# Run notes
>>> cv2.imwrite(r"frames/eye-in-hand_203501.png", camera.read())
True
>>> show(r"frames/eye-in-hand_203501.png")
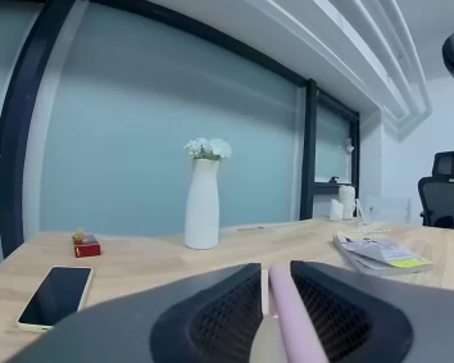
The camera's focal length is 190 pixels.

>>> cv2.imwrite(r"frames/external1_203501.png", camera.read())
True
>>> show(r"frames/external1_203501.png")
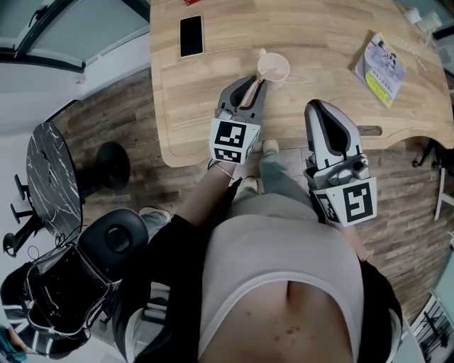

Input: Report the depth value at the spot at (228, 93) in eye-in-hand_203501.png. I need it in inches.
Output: 41.5 inches
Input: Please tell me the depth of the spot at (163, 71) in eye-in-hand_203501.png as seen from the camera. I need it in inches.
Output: 34.3 inches
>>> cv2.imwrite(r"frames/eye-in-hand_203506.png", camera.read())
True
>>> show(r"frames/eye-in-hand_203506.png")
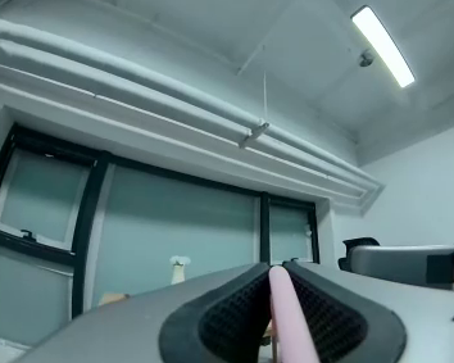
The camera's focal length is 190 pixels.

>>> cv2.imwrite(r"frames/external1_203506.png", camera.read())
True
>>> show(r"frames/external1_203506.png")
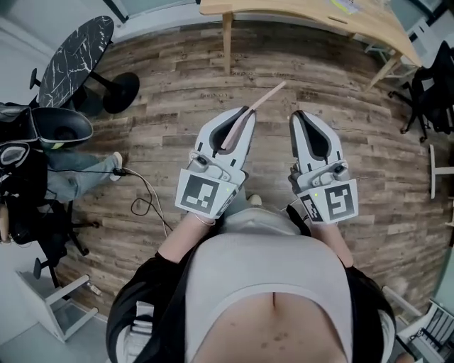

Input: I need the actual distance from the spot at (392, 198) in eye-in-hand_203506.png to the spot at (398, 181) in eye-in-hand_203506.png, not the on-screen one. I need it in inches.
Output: 10.8 inches
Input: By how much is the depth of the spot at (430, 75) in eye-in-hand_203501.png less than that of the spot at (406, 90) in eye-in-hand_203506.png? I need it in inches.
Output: 18.3 inches
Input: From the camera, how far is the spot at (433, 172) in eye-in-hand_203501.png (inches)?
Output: 29.4 inches
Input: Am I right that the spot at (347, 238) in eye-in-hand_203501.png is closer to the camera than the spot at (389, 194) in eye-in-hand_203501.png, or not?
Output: yes
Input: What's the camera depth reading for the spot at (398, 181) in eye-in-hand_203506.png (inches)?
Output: 85.1 inches
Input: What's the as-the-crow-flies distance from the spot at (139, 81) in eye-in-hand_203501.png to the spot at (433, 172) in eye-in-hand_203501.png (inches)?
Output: 66.3 inches
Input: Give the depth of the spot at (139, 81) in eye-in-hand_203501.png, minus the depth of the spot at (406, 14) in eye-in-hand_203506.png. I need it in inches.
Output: -9.3 inches
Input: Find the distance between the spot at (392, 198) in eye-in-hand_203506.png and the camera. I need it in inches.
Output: 87.0 inches
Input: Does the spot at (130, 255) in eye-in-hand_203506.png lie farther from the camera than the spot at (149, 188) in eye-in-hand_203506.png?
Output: no
